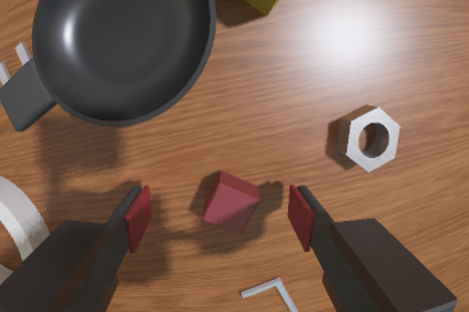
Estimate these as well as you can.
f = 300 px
Centering the claw on the bowl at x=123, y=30 means moving it 0.05 metres left and 0.09 metres up.
To be in line with the roll of tape at x=6, y=209, the fingertips should slide 0.14 metres left.
The lateral move that lines the hand up with the plug is 0.12 metres left.
The TCP must translate sideways to align with the hex key at x=283, y=295, by 0.04 metres right.
